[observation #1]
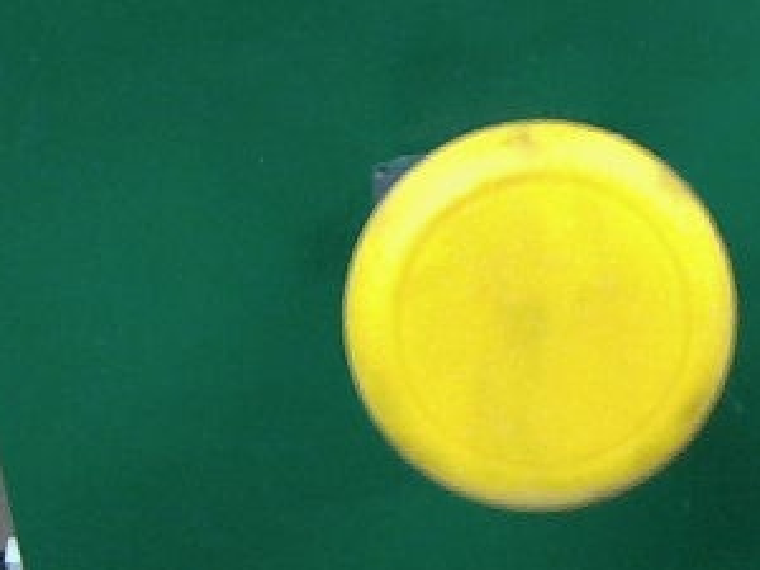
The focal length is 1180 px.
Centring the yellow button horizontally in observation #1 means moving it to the left.
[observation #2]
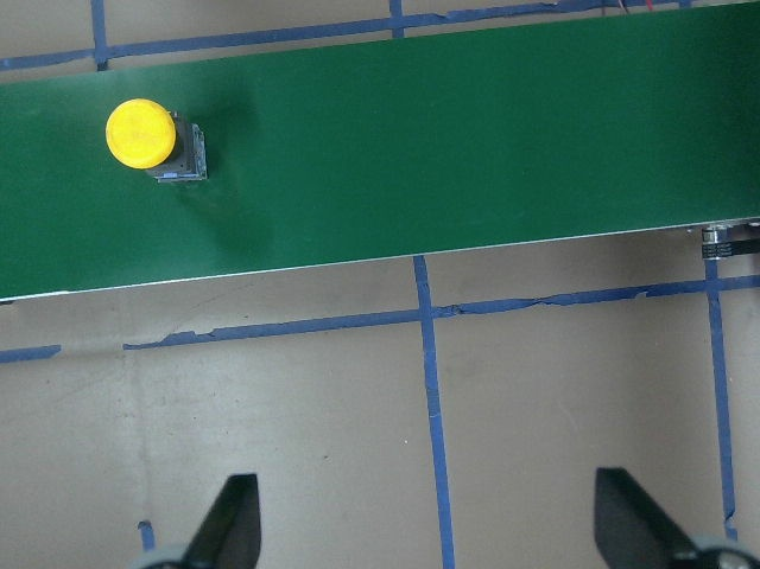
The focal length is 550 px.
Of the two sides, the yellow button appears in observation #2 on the left.
